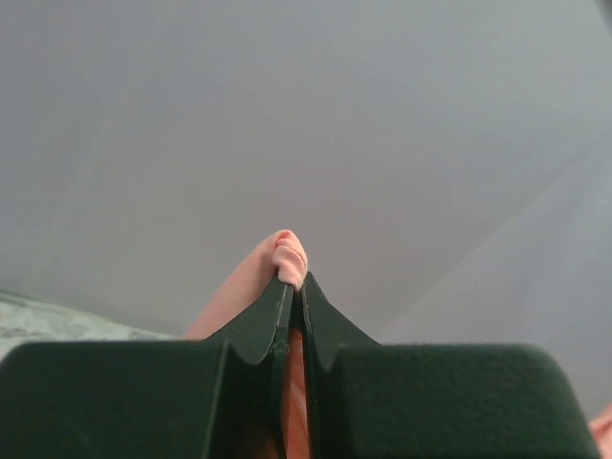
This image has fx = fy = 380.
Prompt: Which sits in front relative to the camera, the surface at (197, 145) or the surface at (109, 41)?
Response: surface at (109, 41)

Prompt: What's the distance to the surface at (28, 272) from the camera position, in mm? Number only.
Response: 650

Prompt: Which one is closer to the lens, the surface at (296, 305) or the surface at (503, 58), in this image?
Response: surface at (296, 305)

